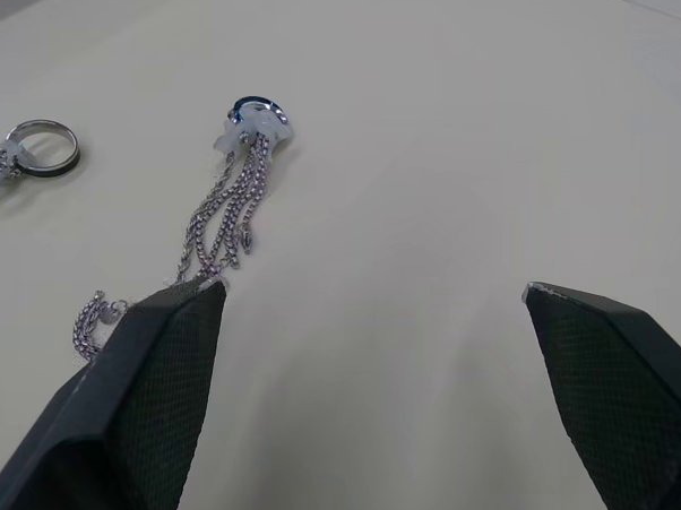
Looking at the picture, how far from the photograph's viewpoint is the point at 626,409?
0.066 metres

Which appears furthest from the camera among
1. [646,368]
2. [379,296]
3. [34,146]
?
[34,146]

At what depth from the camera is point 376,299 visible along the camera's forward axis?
5.24 inches

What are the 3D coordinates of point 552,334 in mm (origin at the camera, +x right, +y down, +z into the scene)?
(43, 16, 88)

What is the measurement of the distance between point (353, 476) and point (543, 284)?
6.4 cm

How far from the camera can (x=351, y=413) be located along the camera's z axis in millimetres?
115

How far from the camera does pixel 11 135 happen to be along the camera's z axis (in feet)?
0.495

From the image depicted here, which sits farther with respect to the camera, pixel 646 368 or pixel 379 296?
pixel 379 296

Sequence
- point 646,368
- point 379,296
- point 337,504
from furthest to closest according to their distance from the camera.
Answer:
point 379,296, point 337,504, point 646,368

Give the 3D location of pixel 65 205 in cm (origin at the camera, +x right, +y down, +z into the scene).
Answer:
(-9.4, -1.7, 14.9)

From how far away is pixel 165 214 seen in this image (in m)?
0.148

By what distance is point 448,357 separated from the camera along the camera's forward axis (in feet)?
0.400

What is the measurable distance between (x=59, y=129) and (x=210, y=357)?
124 mm

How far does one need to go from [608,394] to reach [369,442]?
6.0 cm

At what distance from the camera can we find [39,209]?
0.147 meters

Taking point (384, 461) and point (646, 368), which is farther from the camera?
point (384, 461)

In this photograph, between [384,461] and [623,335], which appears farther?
[384,461]

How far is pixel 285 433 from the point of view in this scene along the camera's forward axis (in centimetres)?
11.0

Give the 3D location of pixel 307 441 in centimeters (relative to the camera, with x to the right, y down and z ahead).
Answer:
(-0.8, 4.7, 11.0)

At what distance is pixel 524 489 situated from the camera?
0.094m

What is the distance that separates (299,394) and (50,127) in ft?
0.437

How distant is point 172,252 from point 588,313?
0.117m

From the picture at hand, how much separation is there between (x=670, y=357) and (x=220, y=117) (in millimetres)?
160
